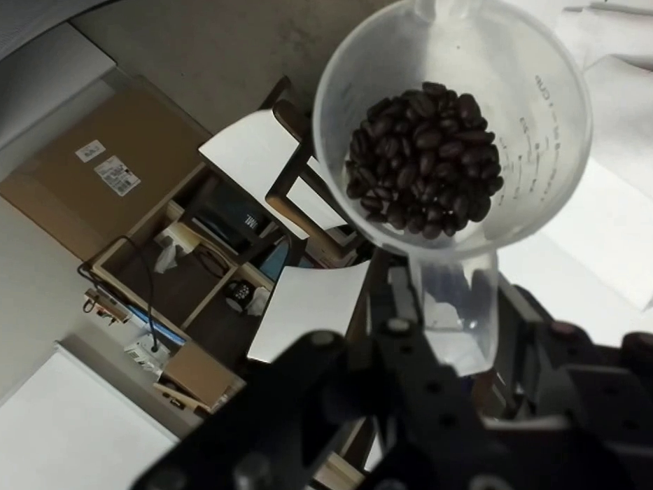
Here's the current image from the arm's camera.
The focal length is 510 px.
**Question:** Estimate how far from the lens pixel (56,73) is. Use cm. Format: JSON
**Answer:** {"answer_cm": 240.5}

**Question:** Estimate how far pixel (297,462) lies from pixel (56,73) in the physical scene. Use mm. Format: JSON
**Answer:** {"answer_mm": 2735}

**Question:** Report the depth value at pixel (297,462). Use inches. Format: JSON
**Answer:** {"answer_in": 4.1}

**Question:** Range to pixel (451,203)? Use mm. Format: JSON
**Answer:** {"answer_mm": 161}

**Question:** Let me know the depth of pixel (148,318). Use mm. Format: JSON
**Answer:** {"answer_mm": 1854}

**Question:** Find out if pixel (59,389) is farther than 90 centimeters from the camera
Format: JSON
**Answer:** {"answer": true}

